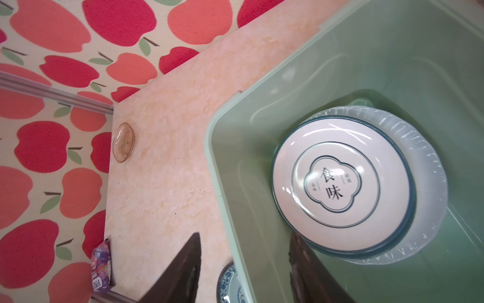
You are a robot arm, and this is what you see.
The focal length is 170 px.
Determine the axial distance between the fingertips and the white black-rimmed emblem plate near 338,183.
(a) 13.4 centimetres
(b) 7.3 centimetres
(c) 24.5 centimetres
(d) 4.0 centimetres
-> a
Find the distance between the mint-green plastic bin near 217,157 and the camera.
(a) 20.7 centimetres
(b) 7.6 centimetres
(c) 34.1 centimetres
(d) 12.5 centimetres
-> a
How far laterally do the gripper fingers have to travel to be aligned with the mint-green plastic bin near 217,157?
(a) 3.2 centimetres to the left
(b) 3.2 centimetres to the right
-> a
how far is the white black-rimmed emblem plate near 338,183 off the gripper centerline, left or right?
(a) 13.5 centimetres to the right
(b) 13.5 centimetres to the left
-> a
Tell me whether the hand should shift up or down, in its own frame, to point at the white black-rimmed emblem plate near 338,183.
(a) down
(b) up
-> a
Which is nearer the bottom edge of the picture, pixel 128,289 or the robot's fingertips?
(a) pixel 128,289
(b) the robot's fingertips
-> a
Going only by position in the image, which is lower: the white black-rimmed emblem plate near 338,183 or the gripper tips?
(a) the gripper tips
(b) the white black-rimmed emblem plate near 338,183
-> a
